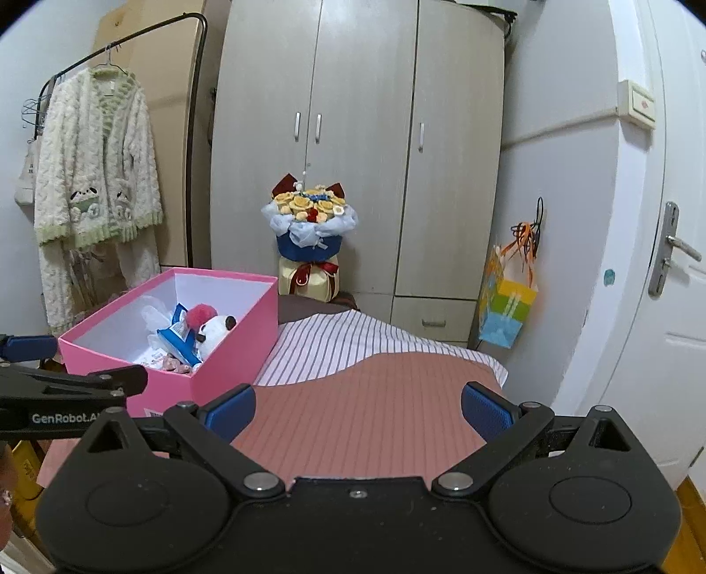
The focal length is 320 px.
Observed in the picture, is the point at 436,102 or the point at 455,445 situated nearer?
the point at 455,445

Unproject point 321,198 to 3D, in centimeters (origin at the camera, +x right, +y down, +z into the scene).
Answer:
(-10.1, -32.7, 90.9)

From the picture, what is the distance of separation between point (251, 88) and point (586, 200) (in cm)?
110.4

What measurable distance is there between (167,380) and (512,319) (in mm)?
823

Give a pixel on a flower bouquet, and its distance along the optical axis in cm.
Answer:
(308, 230), 86.4 cm

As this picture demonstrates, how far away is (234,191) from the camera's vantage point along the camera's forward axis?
1076 millimetres

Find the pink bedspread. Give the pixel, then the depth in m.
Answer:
(375, 410), 0.412 m

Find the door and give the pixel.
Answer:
(670, 287)

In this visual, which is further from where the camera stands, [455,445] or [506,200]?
[506,200]

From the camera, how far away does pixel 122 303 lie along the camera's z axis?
0.386 metres

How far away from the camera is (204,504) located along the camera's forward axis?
0.047 meters

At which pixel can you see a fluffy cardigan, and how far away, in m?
[95, 176], 0.770 m

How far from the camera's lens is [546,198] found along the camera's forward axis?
79.0 centimetres

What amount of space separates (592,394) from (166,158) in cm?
167.8

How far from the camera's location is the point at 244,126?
3.231 ft

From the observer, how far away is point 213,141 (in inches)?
39.23

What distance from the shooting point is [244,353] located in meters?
0.391

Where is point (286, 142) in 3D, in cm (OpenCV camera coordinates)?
(-24.5, -59.1, 101.9)

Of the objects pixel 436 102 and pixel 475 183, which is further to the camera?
pixel 475 183

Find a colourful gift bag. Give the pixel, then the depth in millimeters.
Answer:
[507,304], 813 millimeters

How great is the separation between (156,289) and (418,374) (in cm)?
45.0

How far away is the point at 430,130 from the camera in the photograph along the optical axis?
101.7 centimetres

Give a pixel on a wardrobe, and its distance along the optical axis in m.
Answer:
[357,146], 1.038 m
